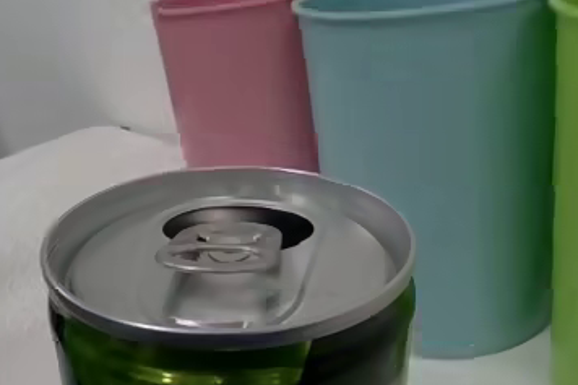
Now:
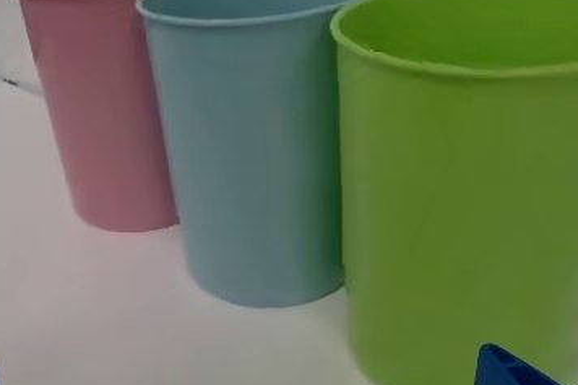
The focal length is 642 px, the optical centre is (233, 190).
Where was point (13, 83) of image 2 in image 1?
[127, 128]
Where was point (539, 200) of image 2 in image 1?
out of view
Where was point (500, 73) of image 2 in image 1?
out of view
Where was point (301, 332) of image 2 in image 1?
out of view
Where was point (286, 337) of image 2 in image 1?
out of view
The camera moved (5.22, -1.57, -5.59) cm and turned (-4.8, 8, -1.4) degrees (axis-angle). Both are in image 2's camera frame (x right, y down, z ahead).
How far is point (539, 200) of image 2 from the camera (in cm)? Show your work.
Match in image 1: out of view, so can't triangulate
Depth ≈ 30.4 cm
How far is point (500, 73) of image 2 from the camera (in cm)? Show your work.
Match in image 1: out of view, so can't triangulate
Depth ≈ 27.0 cm
